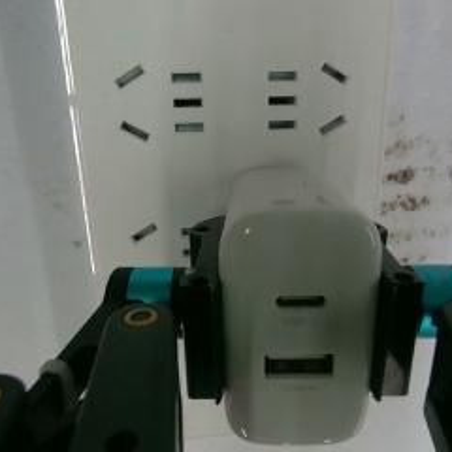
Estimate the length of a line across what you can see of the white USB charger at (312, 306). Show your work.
Real size ≈ 2.9 cm
Edge pixels: (223, 306), (375, 306)
Size in pixels = 375 − 223 = 152 px
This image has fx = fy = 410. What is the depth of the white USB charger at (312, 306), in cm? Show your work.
Depth = focal length × real size ÷ size in pixels = 410 × 2.9 ÷ 152 = 7.8 cm
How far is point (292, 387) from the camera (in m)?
0.080
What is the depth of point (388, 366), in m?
0.079
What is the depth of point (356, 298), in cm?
7.6
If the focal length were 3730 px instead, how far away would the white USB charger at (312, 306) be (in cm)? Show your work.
Depth = focal length × real size ÷ size in pixels = 3730 × 2.9 ÷ 152 = 71.2 cm
